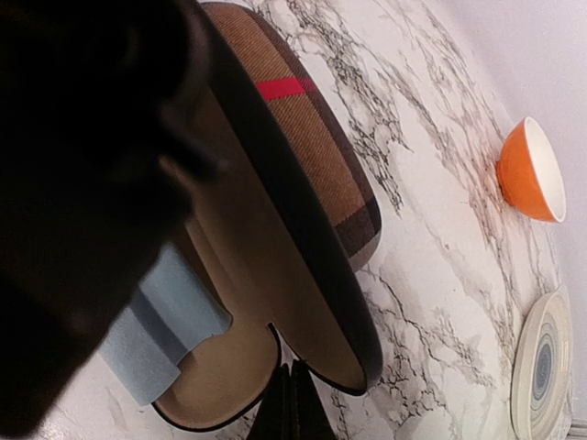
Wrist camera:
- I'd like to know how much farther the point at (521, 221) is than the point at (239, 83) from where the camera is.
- 22.8 cm
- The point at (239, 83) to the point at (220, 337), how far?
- 9.9 cm
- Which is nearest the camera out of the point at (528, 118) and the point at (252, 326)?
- the point at (252, 326)
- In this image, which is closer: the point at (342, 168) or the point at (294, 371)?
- the point at (294, 371)
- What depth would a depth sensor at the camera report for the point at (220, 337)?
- 12.5 cm
